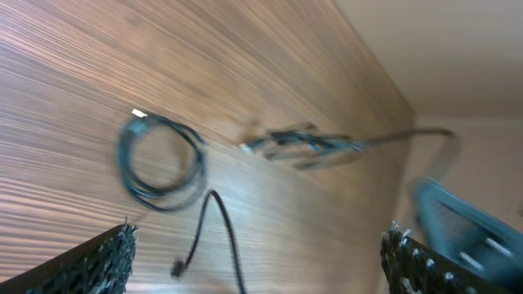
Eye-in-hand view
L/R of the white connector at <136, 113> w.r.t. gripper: left
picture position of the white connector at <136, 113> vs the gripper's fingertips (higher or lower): higher
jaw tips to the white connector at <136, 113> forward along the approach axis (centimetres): 25
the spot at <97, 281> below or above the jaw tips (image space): below
